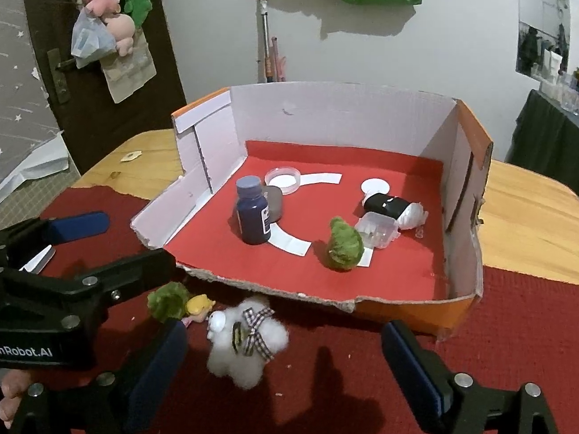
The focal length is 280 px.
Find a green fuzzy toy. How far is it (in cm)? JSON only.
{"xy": [344, 246], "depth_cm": 19.7}
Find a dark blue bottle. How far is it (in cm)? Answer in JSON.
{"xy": [252, 217], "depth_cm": 23.0}
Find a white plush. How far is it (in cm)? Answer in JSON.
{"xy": [247, 345], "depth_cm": 15.7}
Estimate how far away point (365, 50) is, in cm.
93.3
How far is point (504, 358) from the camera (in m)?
0.142
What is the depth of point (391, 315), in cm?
14.8
